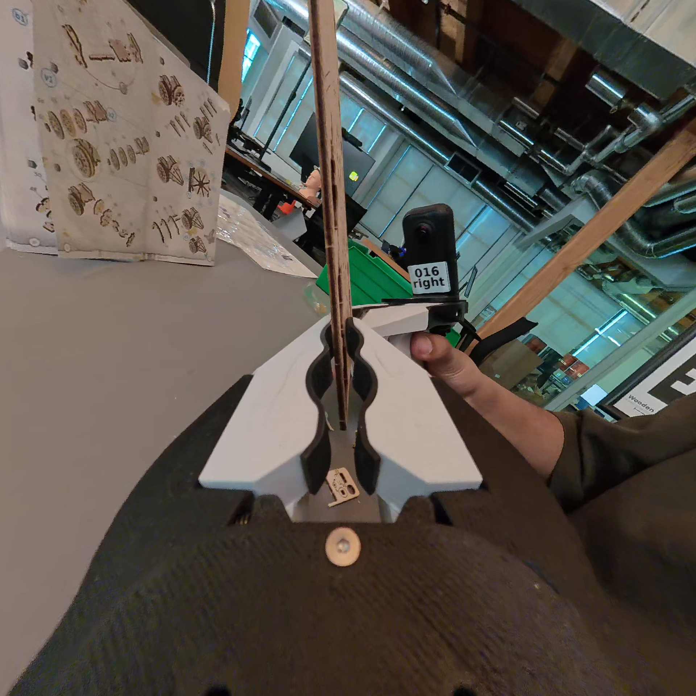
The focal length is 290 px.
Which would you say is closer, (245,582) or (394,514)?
(245,582)

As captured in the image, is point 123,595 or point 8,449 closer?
point 123,595

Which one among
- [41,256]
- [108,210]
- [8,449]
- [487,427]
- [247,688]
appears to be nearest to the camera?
[247,688]

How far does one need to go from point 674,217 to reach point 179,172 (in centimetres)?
425.9

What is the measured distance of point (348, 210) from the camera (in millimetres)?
3200

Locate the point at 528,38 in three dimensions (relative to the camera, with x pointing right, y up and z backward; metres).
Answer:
(1.972, 3.383, -3.193)

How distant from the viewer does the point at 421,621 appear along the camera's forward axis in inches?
1.67

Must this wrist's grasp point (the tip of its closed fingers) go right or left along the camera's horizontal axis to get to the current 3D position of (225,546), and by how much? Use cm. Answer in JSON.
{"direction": "left", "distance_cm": 2.1}

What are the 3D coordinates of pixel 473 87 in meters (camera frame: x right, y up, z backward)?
(1.662, 3.431, -3.852)

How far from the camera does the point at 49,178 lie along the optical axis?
0.17m

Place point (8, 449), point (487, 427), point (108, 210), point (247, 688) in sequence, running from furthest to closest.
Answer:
point (108, 210)
point (8, 449)
point (487, 427)
point (247, 688)

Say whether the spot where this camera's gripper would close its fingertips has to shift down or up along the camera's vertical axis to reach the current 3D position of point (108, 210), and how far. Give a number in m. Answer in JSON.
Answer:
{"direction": "up", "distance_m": 0.088}

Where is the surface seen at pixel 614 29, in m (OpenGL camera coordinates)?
(1.608, 1.920, -1.761)

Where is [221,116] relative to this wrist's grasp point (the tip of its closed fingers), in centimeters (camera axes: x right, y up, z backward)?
(-12.7, 21.8, -14.1)

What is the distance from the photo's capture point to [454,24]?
3.78 meters

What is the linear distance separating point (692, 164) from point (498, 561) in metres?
3.76

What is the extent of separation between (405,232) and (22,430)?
0.28m

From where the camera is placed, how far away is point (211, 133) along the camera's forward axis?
11.44 inches

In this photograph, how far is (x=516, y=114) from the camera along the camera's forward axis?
3.77 m

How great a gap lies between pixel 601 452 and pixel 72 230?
20.45 inches

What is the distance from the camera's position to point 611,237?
3.40 metres

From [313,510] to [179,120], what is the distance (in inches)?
13.16

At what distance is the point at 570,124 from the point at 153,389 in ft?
16.91

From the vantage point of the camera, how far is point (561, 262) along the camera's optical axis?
8.081 ft

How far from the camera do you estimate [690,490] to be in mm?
241

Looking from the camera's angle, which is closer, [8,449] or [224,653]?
[224,653]

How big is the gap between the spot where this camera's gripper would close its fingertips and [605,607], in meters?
0.28
